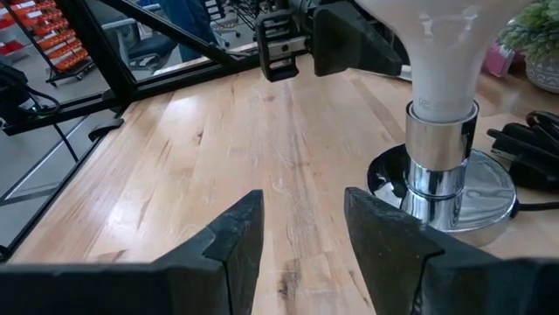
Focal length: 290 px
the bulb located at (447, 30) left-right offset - Right by 63 mm
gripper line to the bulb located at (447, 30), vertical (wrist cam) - Up by 65 mm
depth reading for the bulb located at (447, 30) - 123 mm
